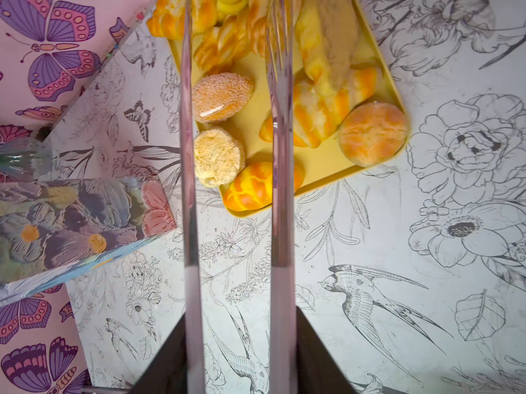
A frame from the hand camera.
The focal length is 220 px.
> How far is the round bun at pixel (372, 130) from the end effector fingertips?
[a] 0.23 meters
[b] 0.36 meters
a
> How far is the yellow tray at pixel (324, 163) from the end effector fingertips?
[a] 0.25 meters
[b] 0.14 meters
a
